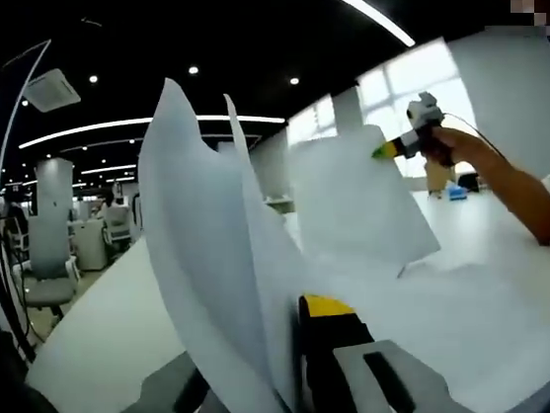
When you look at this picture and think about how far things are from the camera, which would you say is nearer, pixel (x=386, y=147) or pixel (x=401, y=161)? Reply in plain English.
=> It looks like pixel (x=386, y=147) is nearer.
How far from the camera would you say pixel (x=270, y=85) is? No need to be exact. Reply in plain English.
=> The camera is 364 centimetres from pixel (x=270, y=85).
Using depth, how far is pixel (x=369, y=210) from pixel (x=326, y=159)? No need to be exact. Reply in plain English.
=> About 13 centimetres apart.
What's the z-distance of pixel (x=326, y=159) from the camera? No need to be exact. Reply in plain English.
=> Around 38 centimetres.
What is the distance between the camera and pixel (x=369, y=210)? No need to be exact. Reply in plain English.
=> Approximately 35 centimetres.
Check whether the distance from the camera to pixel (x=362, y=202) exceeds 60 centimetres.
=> No
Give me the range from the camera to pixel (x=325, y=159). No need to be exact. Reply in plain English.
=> Close to 38 centimetres.
